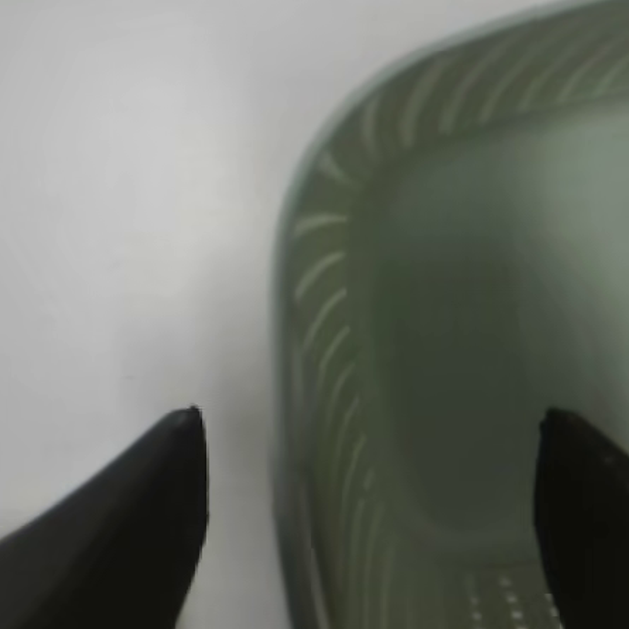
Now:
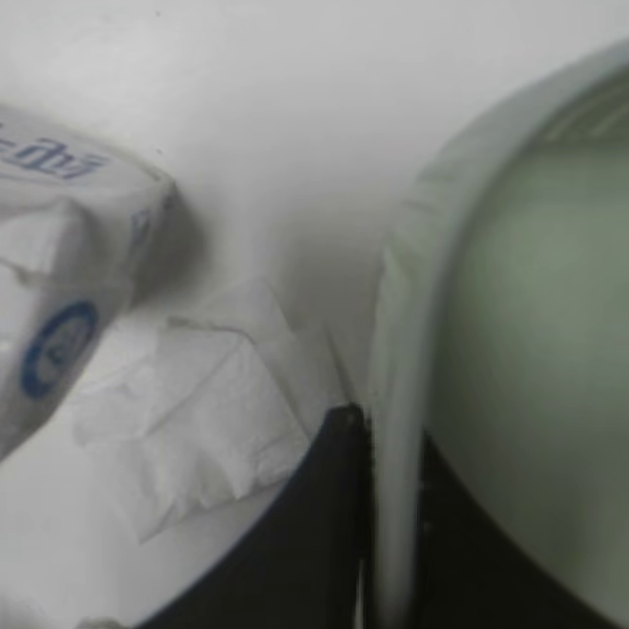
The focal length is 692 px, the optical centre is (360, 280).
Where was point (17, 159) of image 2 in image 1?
out of view
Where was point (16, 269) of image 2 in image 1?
out of view
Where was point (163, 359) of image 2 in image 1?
out of view
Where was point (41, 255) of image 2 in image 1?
out of view
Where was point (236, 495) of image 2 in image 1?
out of view
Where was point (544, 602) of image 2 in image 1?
on the gripper
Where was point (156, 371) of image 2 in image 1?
out of view
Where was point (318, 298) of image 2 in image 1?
out of view
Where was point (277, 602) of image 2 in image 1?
on the gripper
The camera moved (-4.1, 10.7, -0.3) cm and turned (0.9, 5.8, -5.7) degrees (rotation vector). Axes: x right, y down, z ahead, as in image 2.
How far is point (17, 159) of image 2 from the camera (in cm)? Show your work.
Match in image 1: out of view, so can't triangulate
Depth ≈ 13.2 cm
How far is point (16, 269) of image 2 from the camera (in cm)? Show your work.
Match in image 1: out of view, so can't triangulate
Depth ≈ 8.8 cm
